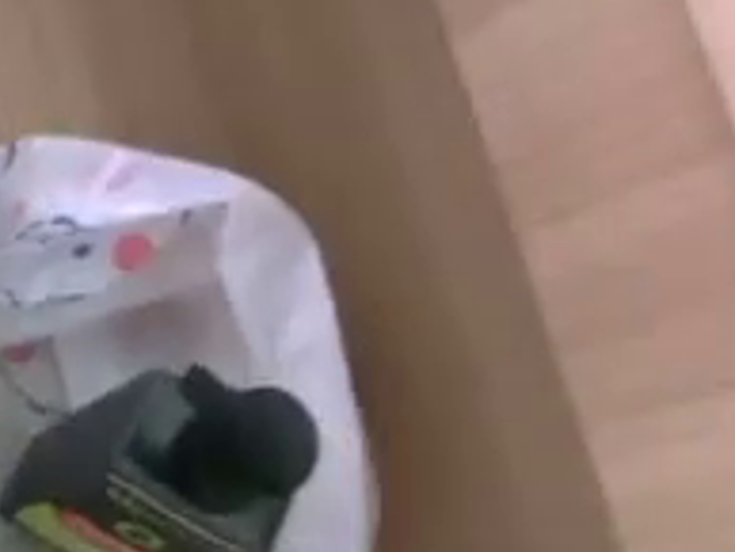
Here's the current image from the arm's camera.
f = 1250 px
the spot at pixel x=451, y=538 depth estimate (centimetres): 51.3
the spot at pixel x=158, y=519 distance from viewpoint (centimetres): 33.6
the spot at pixel x=637, y=515 observed depth (centimetres): 53.9
the spot at pixel x=717, y=340 vs the spot at pixel x=131, y=291 nearer: spot at pixel x=131, y=291
the spot at pixel x=344, y=51 range from camera (centimetres): 55.3
depth at the spot at pixel x=397, y=371 (centimetres): 52.2
